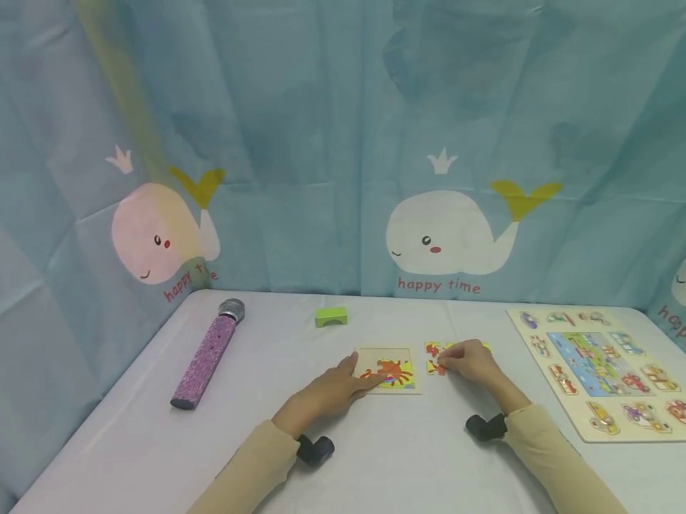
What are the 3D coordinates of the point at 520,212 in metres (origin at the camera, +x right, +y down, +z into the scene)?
(0.331, -0.093, 0.600)

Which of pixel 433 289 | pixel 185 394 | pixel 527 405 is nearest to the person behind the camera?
pixel 527 405

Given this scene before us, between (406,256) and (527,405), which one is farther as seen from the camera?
(406,256)

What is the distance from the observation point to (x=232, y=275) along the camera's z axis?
75.0 cm

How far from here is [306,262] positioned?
717 millimetres

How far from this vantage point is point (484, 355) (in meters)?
0.514

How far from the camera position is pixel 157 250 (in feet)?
2.170

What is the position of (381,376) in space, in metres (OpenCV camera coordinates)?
(0.065, 0.224, 0.558)

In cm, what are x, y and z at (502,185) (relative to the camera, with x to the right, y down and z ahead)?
(28.1, -14.1, 57.1)

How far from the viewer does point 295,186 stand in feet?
2.018

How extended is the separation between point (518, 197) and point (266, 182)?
45.9cm

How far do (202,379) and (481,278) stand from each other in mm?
570

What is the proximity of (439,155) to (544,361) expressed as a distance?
0.446 meters

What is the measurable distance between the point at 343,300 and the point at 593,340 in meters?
0.504

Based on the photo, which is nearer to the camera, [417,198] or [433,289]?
[417,198]

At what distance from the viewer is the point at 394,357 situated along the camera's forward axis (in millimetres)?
594

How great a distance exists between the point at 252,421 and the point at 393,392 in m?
0.217

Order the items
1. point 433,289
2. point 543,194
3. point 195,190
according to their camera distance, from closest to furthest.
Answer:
1. point 543,194
2. point 195,190
3. point 433,289

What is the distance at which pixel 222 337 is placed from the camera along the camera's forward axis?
61.4 cm

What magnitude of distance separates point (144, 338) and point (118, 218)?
24.7 cm

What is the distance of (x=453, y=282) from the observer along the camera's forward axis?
28.09 inches

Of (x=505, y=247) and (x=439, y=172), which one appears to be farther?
(x=505, y=247)

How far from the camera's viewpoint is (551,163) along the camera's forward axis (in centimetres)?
54.1
